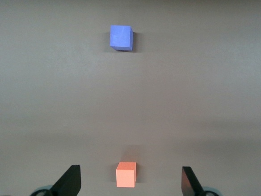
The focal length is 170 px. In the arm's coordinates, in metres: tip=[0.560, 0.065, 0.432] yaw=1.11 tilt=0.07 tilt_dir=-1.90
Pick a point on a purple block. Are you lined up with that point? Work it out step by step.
Purple block: at (121, 37)
Where the gripper would land: (148, 108)
Offset right in the image ≈ -0.076 m
Offset up in the image ≈ 0.220 m
Image right, in the arm's axes = (cos(yaw), sin(yaw)) = (cos(1.11), sin(1.11)) = (0.445, 0.896)
Image up, in the arm's axes = (-sin(yaw), cos(yaw)) = (-0.896, 0.445)
Move = offset right * image right + offset up * image up = -0.076 * (0.445, 0.896) + 0.220 * (-0.896, 0.445) = (-0.231, 0.030) m
Goal = tip + move = (0.560, 0.065) + (-0.231, 0.030) = (0.329, 0.095) m
Distance to move = sqrt((-0.231)^2 + 0.030^2) = 0.233 m
Lined up (within 0.02 m)? 0.233 >= 0.02, so no
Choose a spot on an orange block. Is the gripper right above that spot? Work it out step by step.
Orange block: at (126, 174)
Where the gripper would land: (148, 108)
Offset right in the image ≈ -0.074 m
Offset up in the image ≈ -0.216 m
Image right, in the arm's axes = (cos(yaw), sin(yaw)) = (cos(1.11), sin(1.11)) = (0.445, 0.896)
Image up, in the arm's axes = (-sin(yaw), cos(yaw)) = (-0.896, 0.445)
Move = offset right * image right + offset up * image up = -0.074 * (0.445, 0.896) + (-0.216) * (-0.896, 0.445) = (0.161, -0.162) m
Goal = tip + move = (0.560, 0.065) + (0.161, -0.162) = (0.721, -0.097) m
Distance to move = sqrt(0.161^2 + (-0.162)^2) = 0.228 m
Lined up (within 0.02 m)? 0.228 >= 0.02, so no
